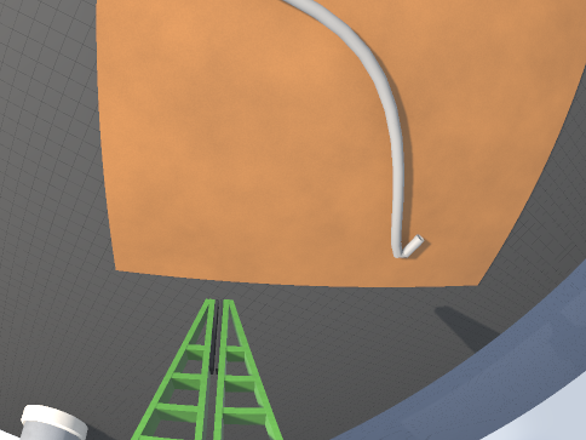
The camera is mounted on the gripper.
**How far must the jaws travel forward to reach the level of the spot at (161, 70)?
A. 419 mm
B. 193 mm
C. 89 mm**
C

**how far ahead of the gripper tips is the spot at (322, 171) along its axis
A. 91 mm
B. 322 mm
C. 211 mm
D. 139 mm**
A

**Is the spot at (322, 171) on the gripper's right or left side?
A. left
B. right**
B

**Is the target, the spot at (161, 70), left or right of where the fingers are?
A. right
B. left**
B

